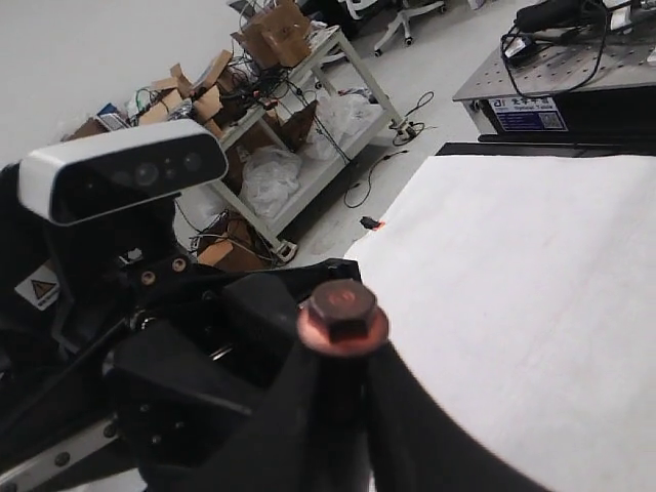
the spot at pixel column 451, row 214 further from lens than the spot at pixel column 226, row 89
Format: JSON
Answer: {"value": false}
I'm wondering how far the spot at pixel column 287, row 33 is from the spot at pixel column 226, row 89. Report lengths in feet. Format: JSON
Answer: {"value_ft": 1.3}
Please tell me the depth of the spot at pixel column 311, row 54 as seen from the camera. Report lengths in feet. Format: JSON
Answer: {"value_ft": 7.6}
